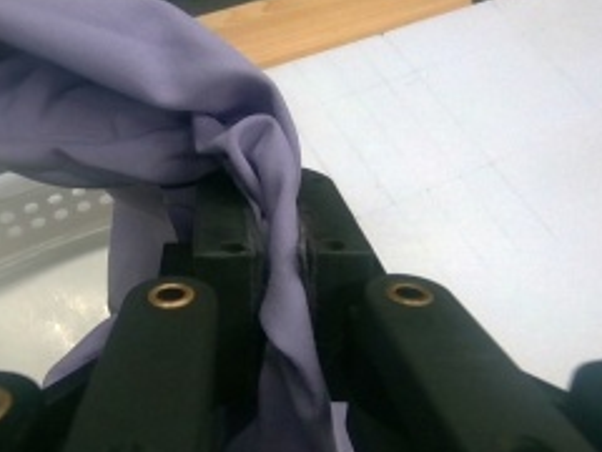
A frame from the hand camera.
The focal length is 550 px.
Q: Measure the straight-line distance from the surface at (28, 96) to the surface at (485, 214). Answer in centimetres. Answer in a sentence.
A: A string stretched from the surface at (28, 96) to the surface at (485, 214) would measure 35.7 centimetres.
Q: Is the surface at (111, 365) farther from the camera than the surface at (247, 91), or is it the other way around? Answer in a sentence.
A: From the camera's viewpoint, the farther of the surface at (111, 365) and the surface at (247, 91) is the surface at (247, 91).
Q: What is the direct line distance between the surface at (279, 330) and the surface at (247, 91) in centimetres? Answer in a sentence.
A: In the real scene, the surface at (279, 330) and the surface at (247, 91) are separated by 4.8 centimetres, point to point.
Q: How long would a straight line from the surface at (111, 365) to the surface at (43, 96) be in centimetres? Reply in plain English.
A: Straight-line distance, the surface at (111, 365) to the surface at (43, 96): 6.7 centimetres.
Q: Compute the depth of the surface at (279, 330) in camera coordinates. Answer in centimetres. Answer in a sentence.
A: The distance between the lens and the surface at (279, 330) is 8.4 centimetres.
Q: How far is the surface at (28, 96) from where the picture was taken in centimetres? Answer in a sentence.
A: Measured from the camera, the surface at (28, 96) is 10.4 centimetres away.
